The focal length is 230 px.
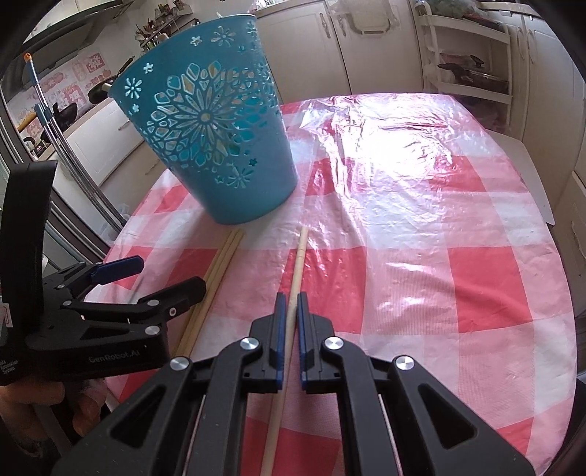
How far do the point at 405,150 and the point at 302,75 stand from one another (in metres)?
1.013

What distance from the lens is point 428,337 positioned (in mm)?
93

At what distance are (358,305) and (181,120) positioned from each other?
152 millimetres

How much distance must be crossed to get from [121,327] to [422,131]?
1.028 ft

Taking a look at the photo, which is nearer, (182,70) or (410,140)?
(182,70)

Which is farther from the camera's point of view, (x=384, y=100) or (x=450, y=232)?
(x=384, y=100)

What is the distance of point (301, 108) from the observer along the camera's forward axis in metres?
0.335

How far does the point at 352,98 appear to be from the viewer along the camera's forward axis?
31.3 cm

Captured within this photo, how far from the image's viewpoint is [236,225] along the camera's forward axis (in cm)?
19.6

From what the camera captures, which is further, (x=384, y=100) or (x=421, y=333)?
(x=384, y=100)

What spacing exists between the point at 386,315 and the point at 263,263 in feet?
0.296

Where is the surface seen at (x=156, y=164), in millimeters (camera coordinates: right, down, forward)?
(-838, -496, 1130)

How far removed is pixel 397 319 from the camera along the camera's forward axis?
106 mm

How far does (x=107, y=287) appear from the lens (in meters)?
0.203

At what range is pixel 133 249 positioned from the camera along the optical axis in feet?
0.760

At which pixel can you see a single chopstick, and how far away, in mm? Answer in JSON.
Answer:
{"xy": [298, 264], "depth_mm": 149}

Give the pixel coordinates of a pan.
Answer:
[473,70]

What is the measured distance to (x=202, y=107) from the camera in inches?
4.30

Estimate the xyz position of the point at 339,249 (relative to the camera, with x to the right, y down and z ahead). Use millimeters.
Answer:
(31, 3, 147)

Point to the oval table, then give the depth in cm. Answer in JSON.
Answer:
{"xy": [440, 220], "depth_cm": 13.4}
